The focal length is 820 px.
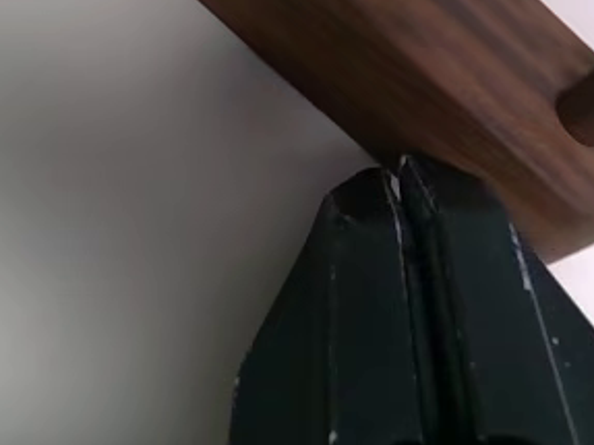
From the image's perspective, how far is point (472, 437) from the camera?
0.059 m

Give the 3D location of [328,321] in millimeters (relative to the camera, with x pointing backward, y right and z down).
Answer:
(-67, 3, 8)

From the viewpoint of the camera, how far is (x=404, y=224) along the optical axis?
0.267 feet

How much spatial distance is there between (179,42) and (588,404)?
0.066 meters

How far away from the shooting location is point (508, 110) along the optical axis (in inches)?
3.58

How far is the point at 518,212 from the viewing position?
96mm

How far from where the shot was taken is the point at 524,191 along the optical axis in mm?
93

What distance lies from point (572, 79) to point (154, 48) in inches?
2.00

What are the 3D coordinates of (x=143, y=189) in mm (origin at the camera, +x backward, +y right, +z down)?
(-96, -18, -4)

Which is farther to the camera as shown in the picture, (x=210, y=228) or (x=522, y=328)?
(x=210, y=228)

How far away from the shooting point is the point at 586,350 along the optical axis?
0.067 metres

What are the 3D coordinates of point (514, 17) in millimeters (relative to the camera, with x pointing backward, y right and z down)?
(-95, 26, -24)

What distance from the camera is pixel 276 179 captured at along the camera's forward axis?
0.336 feet

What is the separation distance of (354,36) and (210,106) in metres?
0.021

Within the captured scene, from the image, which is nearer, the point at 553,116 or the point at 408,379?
the point at 408,379

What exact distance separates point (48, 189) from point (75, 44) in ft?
0.061

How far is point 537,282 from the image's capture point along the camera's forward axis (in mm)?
71

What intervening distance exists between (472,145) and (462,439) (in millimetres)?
42

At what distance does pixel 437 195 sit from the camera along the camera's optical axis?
8.1cm

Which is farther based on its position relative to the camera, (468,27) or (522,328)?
(468,27)
